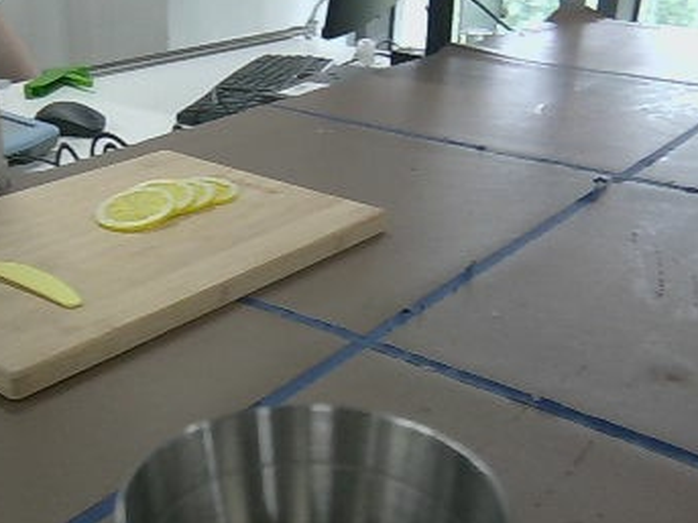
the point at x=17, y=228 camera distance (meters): 0.64
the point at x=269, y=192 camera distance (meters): 0.73
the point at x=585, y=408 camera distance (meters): 0.50
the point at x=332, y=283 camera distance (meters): 0.62
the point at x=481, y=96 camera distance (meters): 1.12
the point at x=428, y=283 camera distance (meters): 0.63
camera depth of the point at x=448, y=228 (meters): 0.72
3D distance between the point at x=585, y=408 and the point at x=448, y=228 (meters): 0.25
